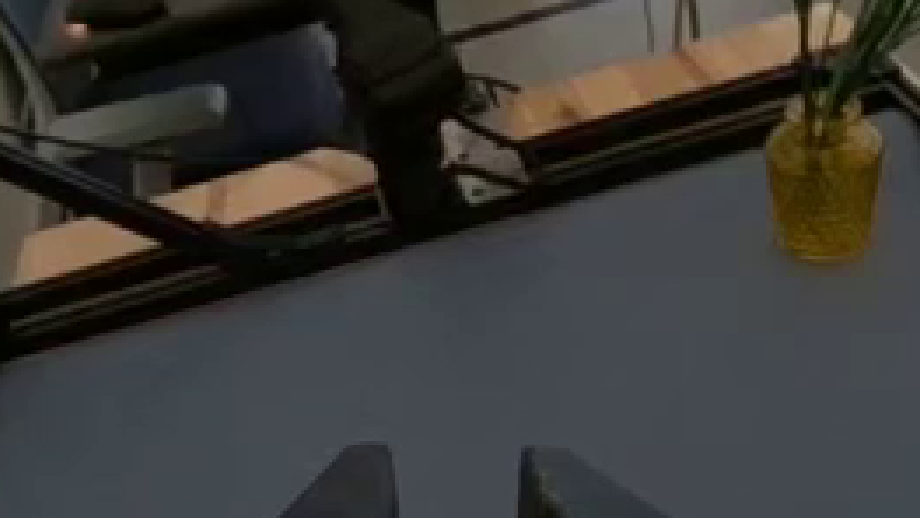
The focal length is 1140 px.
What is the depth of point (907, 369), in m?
0.673
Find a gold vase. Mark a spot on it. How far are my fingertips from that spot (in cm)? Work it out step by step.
Where the fingertips would meet: at (466, 490), depth: about 10.9 cm
Gold vase: at (823, 152), depth: about 72.2 cm
Forward = object depth - fingertip depth = 72.2 - 10.9 = 61.3 cm
Right of the fingertips: about 28.7 cm
Down from the fingertips: about -11.1 cm
Total distance = sqrt(forward^2 + right^2 + down^2) = sqrt(61.3^2 + 28.7^2 + (-11.1)^2) = 68.6 cm
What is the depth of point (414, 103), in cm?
80.6
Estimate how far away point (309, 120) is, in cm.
154.3
